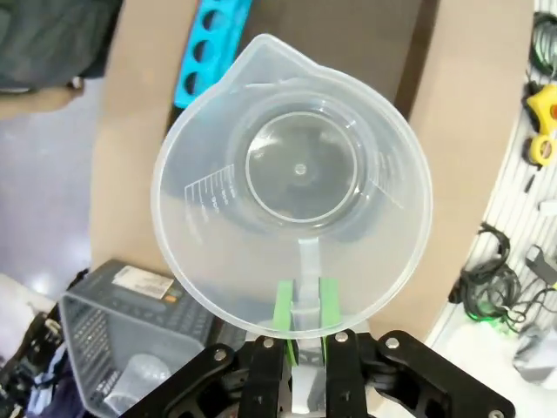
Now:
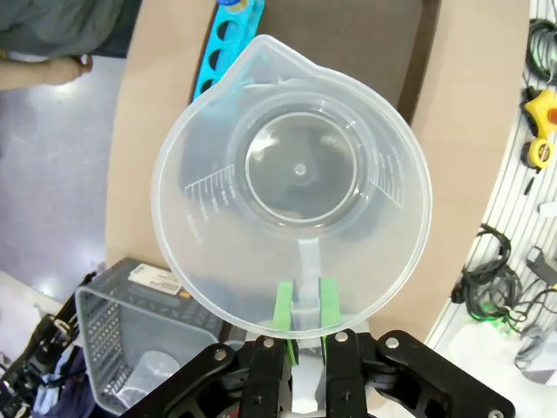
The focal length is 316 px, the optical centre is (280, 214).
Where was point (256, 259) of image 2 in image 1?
[231, 283]
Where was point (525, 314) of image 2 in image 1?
[523, 314]
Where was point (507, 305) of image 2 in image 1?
[506, 305]
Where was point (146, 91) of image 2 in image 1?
[129, 85]
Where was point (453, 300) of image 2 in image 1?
[451, 301]
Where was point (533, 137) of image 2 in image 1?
[534, 133]
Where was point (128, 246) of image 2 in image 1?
[113, 248]
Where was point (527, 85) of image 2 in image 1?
[530, 80]
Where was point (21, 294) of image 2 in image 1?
[14, 292]
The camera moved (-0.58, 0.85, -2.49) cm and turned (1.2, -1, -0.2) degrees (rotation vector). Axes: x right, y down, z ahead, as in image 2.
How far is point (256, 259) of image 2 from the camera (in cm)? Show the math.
Same point in image 1: (231, 283)
Lens distortion: small
Corrected for the turn = (231, 283) rotated by (-1.2, 1, 0.2) degrees = (236, 290)
Shift in y = 290 - 259 = 31 px
Pixels from centre = 290 - 214 = 76 px
Depth = (focal length · move down - pixels from centre · move ahead) / shift = (316 · 0.85 - 76 · (-2.49)) / 31 = (268.6 - (-189.24)) / 31 = 457.84 / 31 = 14.8 cm
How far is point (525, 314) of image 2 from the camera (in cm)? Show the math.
Same point in image 1: (523, 314)
Lens distortion: too large to triangulate
Depth by eye ≈ 58.4 cm
